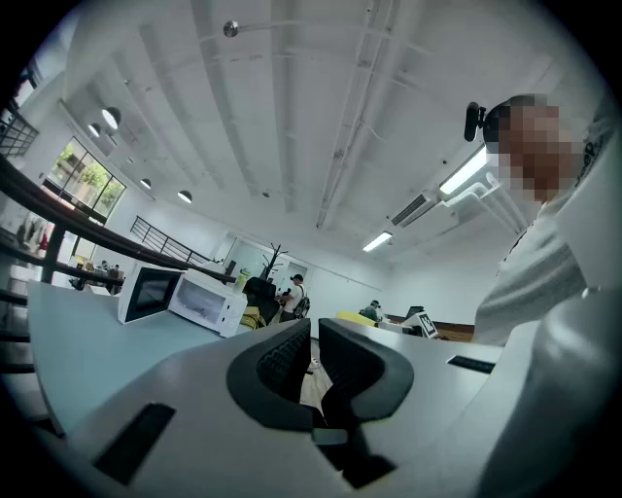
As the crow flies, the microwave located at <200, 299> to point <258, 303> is 0.63 metres.
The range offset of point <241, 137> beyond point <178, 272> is 2.12 metres.
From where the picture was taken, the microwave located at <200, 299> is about 0.90 metres away.
